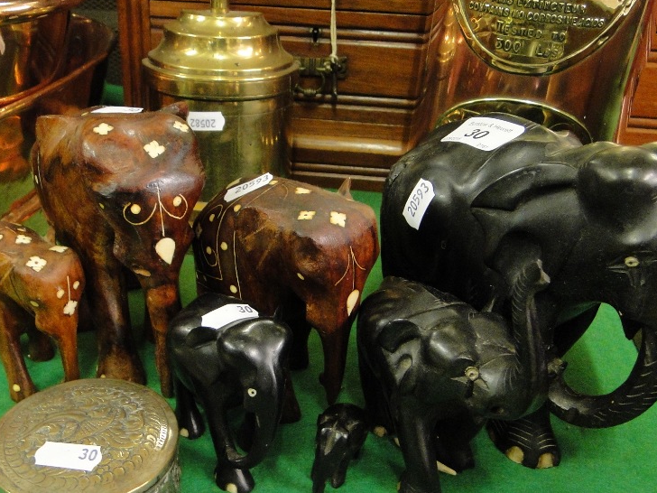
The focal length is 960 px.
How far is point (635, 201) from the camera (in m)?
0.496
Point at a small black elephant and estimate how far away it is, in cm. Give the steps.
Location: (446, 374)
Opposite edges: (399, 491), (534, 260)
Apparent size = sqrt((534 - 399)**2 + (491 - 260)**2) = 268 px
Real size ~ 15.0 cm
Depth = focal length * real size / apparent size = 960 * 15.0 / 268 = 53.7 cm
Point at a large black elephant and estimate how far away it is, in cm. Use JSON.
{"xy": [573, 238], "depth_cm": 52.0}
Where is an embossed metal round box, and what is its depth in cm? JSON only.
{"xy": [96, 477], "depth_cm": 51.7}
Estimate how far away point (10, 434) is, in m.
0.543
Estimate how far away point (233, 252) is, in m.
0.599
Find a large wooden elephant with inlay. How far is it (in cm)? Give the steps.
Location: (124, 218)
Opposite edges: (110, 112), (143, 383)
Apparent size = sqrt((143 - 110)**2 + (383 - 112)**2) = 273 px
Real size ~ 16.4 cm
Depth = focal length * real size / apparent size = 960 * 16.4 / 273 = 57.7 cm
